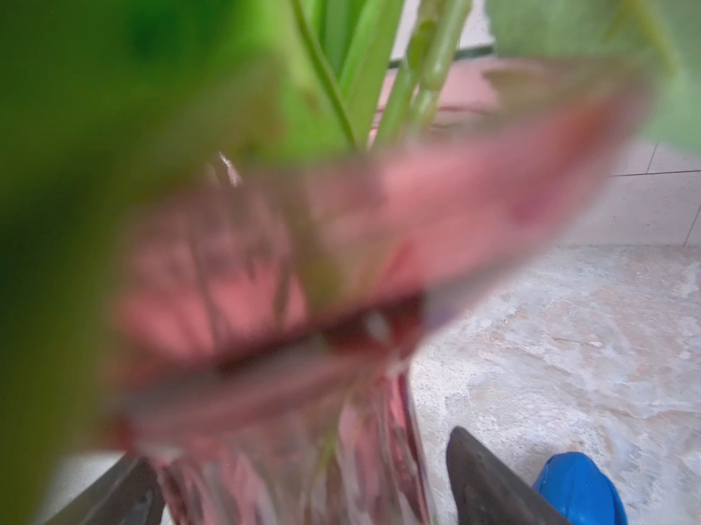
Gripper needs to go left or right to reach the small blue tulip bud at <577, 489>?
Right
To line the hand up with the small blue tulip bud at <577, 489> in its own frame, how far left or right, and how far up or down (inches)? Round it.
Right by 5 in / down by 3 in
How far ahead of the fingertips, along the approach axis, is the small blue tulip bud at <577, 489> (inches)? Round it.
1 in
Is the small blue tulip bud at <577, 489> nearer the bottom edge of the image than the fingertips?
Yes
